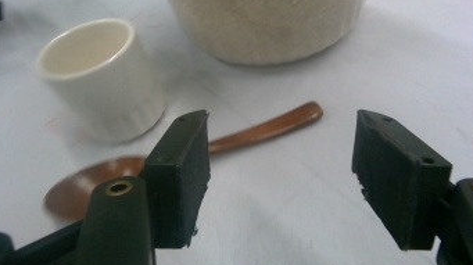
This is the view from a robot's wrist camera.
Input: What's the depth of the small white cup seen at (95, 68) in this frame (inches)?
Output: Close to 6.9 in.
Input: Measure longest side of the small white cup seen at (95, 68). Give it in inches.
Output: I'd put the small white cup seen at (95, 68) at 3.4 in.
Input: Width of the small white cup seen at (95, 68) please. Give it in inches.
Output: About 2.2 in.
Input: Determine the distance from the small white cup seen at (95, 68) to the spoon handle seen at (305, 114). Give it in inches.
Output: Around 5.4 in.
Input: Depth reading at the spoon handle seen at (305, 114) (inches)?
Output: It's about 8.4 in away.
